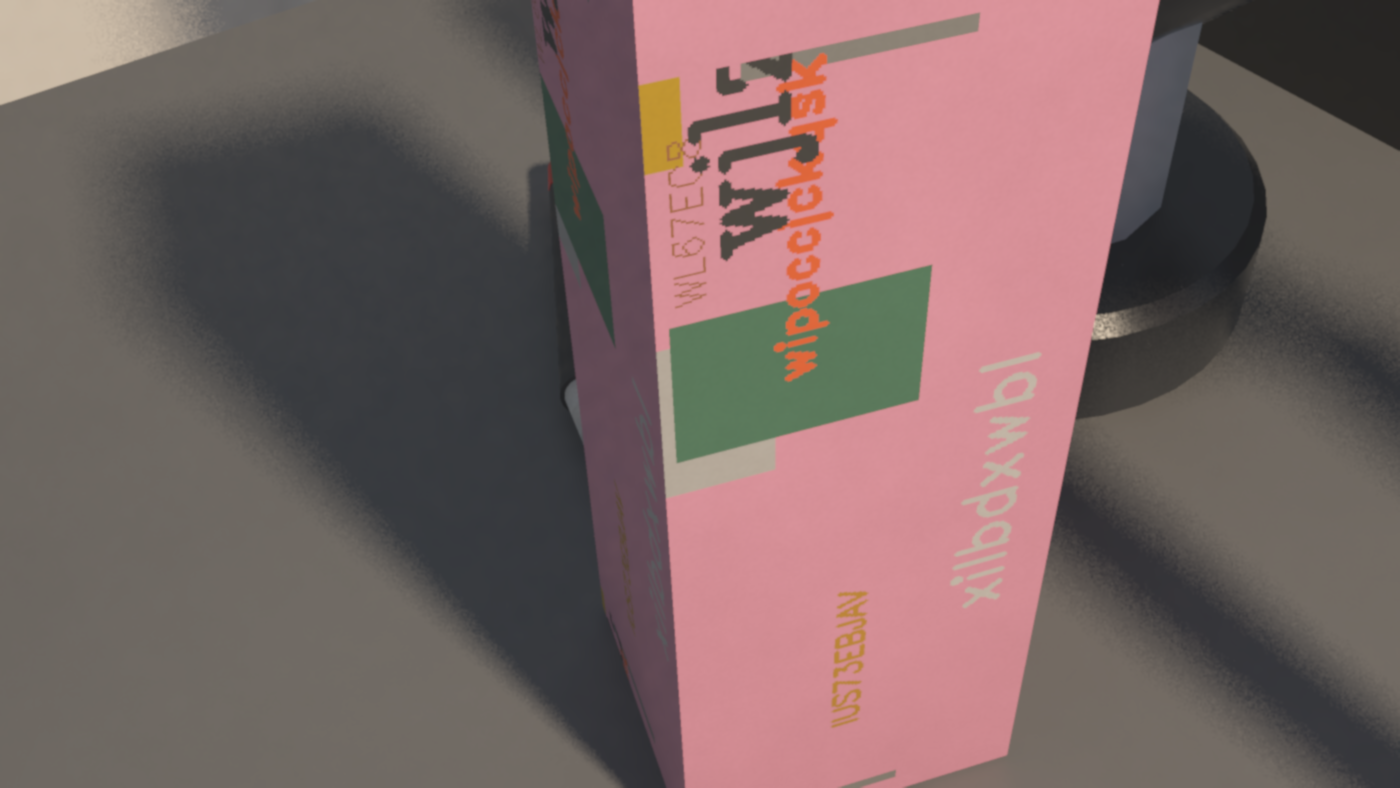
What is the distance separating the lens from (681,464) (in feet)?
0.795

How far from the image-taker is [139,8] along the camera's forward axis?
90.0 centimetres

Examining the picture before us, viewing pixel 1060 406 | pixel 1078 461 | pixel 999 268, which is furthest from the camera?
pixel 1078 461

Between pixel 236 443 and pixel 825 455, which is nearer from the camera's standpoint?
pixel 825 455

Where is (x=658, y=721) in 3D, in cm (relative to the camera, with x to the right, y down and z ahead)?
(-0.8, 6.4, 32.2)

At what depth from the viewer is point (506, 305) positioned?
0.439m

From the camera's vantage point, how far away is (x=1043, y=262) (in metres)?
0.237

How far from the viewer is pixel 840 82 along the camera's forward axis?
20.2 centimetres

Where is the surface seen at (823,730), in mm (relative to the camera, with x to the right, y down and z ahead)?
(23, 63, 309)

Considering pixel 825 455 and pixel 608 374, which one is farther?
pixel 608 374

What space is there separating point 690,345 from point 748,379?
1.3 centimetres

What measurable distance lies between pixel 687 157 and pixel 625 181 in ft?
0.051

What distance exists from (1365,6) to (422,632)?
31.0cm

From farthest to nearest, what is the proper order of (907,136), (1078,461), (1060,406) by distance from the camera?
(1078,461)
(1060,406)
(907,136)

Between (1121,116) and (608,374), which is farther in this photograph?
(608,374)

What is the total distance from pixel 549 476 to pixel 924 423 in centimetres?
16.0

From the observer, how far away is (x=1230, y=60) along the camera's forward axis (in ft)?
1.659

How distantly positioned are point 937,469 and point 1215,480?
0.152 meters

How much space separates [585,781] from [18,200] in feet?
0.851

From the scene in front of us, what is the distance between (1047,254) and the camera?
0.773ft

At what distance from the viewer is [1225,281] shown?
0.391 meters

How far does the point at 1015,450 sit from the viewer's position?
266 mm

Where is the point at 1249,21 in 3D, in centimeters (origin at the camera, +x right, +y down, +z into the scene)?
(16.5, -11.2, 49.3)
